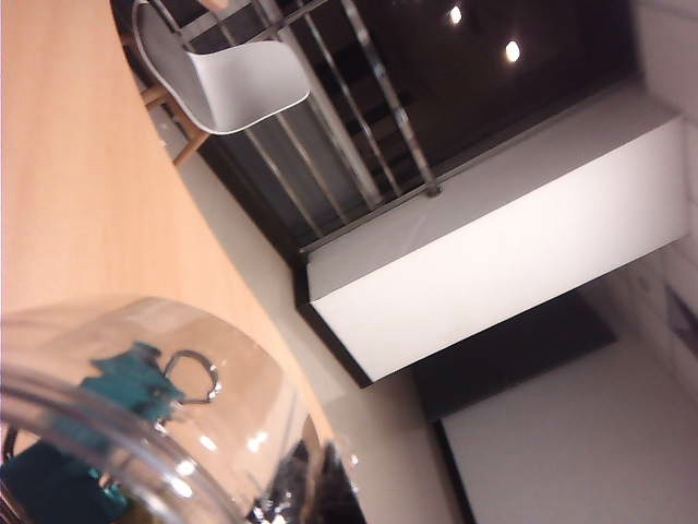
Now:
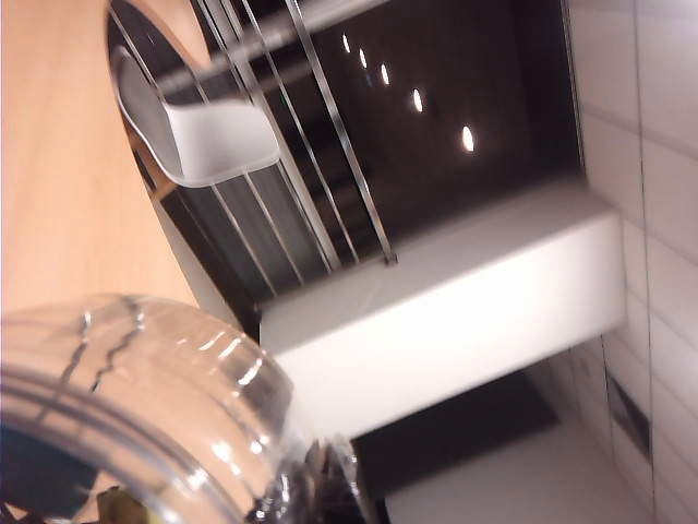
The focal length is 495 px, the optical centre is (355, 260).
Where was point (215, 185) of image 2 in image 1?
[248, 129]
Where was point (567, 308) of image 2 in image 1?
[625, 225]
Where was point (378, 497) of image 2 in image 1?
[435, 418]
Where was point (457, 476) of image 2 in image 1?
[513, 397]
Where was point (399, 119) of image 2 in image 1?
[436, 36]
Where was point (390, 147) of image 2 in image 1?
[426, 69]
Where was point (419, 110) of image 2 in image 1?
[456, 23]
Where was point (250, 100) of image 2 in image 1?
[277, 37]
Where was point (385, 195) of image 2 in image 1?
[424, 122]
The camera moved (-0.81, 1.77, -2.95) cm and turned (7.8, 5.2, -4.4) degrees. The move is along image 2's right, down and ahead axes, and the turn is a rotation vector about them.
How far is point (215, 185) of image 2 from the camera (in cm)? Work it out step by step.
Same point in image 1: (248, 129)
Lens distortion: small
With the camera's turn undone = (248, 129) rotated by (-7.8, -5.2, 4.4) degrees = (211, 187)
Shift in x = 211 - 215 = -4 px, too small to triangulate
Estimated depth ≈ 284.1 cm
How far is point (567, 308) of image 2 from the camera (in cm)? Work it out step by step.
Same point in image 1: (625, 225)
Lens distortion: small
With the camera's turn undone = (625, 225) rotated by (-7.8, -5.2, 4.4) degrees = (569, 311)
Shift in y = 311 - 308 = 3 px, too small to triangulate
Estimated depth ≈ 315.0 cm
